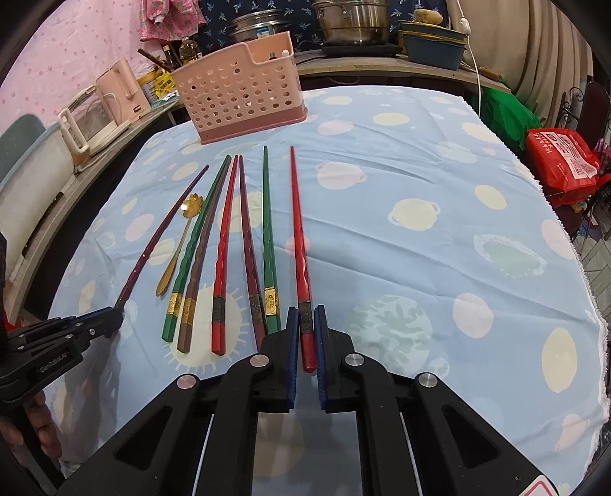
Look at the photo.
Does the camera see the green chopstick @ (x=267, y=232) from a shorter distance than the spot at (x=417, y=372)? Yes or no? -> No.
Where along the depth axis is the spot at (x=361, y=238), counting from the camera? -> Approx. 16.4 centimeters.
Of the bright red chopstick @ (x=299, y=232) and the spot at (x=233, y=142), which one is farther from the camera? -> The spot at (x=233, y=142).
Tell me the distance between the bright red chopstick @ (x=299, y=232) and the green chopstick @ (x=267, y=232). -> Approx. 2.6 centimeters.
Quick one: how much further out is the spot at (x=473, y=134) than the spot at (x=233, y=276)? -> Approx. 6.7 centimeters.
how far away is the spot at (x=268, y=194) from the camera in this shot -> Approx. 21.2 centimeters.
